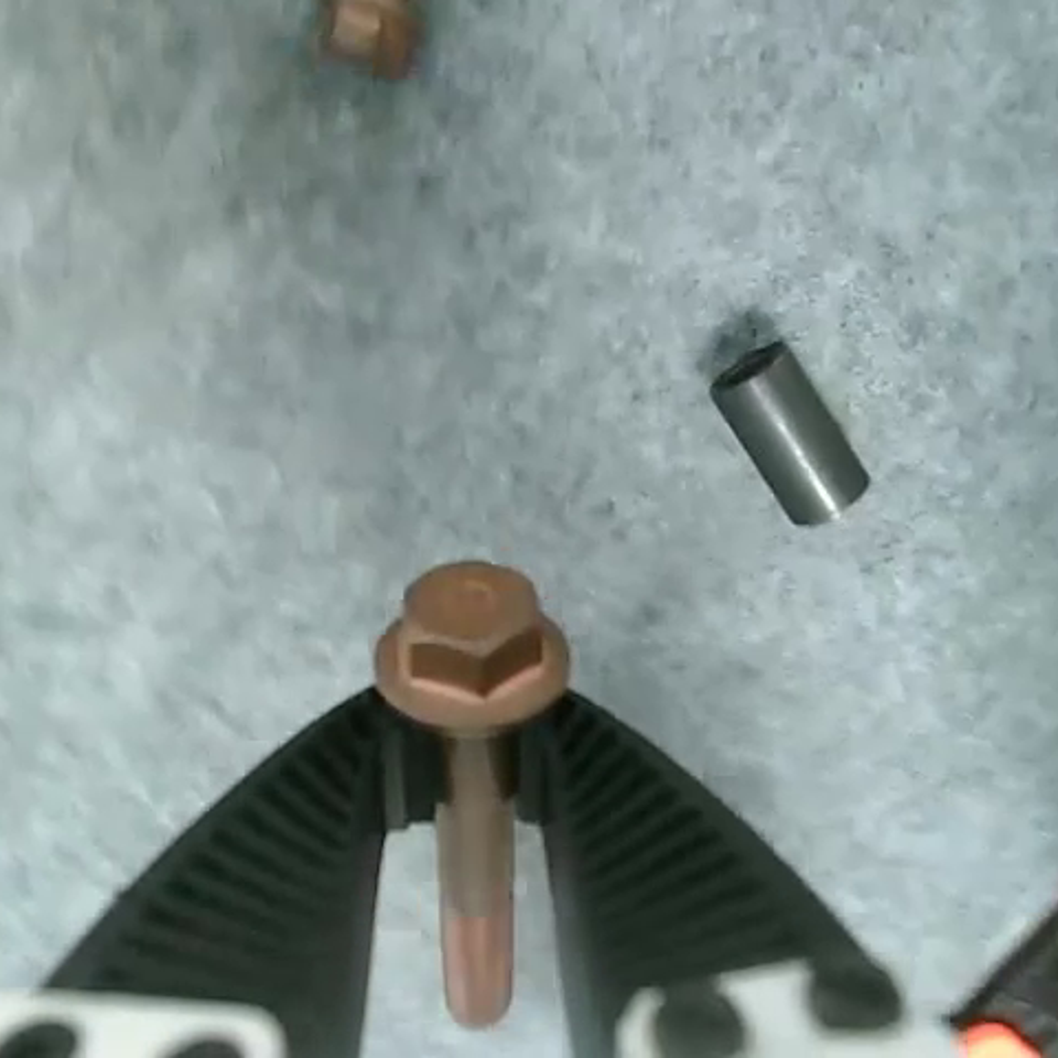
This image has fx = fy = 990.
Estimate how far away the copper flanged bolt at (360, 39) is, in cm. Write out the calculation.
Real size ≈ 1.6 cm
Endpoints: (327, 39), (417, 39)
Size in pixels = 417 - 327 = 90 px
Distance = focal length · real size / size in pixels = 990 · 1.6 / 90 = 17.6 cm
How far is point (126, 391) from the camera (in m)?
0.211
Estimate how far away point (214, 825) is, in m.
0.097
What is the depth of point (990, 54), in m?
0.187
